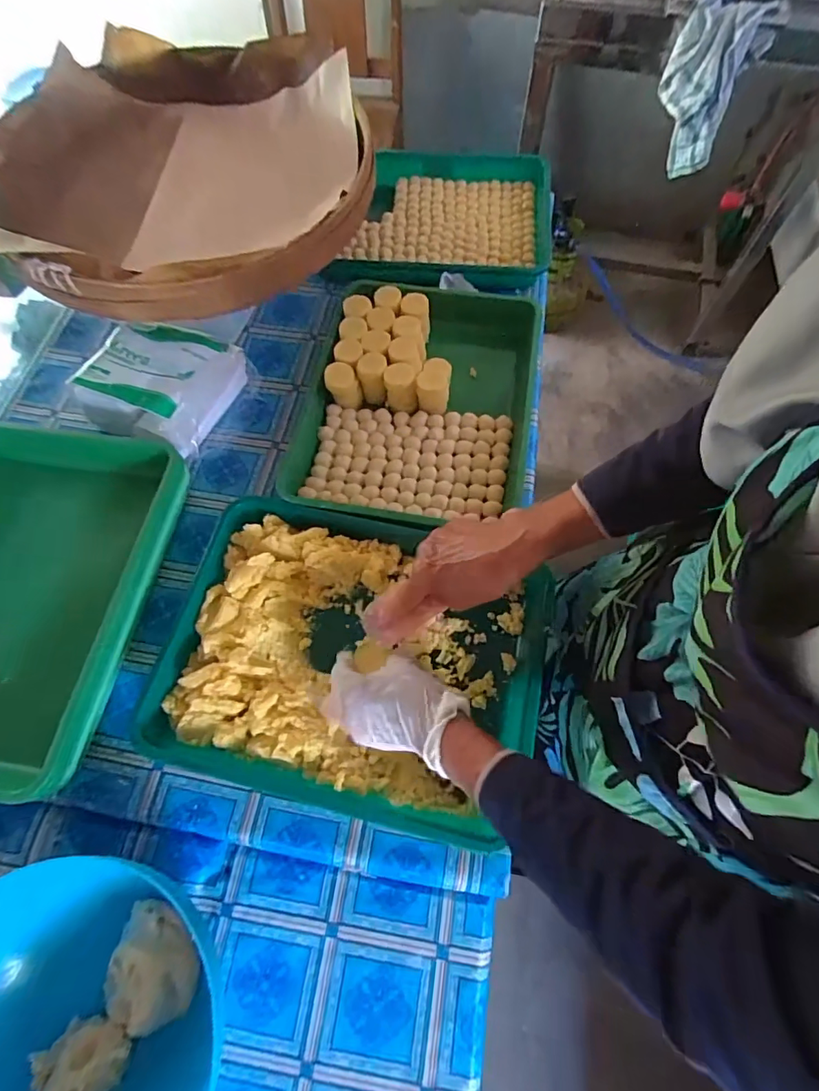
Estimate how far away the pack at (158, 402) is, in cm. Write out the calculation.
Edge pixels: (88, 360), (229, 407)
Actual span ≈ 18.8 cm
Apparent span = √((229 - 88)² + (407 - 360)²) = 149 px
Focal length ≈ 480 px
Depth = focal length · actual span / apparent span = 480 · 18.8 / 149 = 60.6 cm
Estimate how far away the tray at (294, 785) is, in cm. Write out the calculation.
Edge pixels: (176, 621), (536, 727)
Actual span ≈ 37.3 cm
Apparent span = √((536 - 176)² + (727 - 621)²) = 375 px
Depth = focal length · actual span / apparent span = 480 · 37.3 / 375 = 47.7 cm
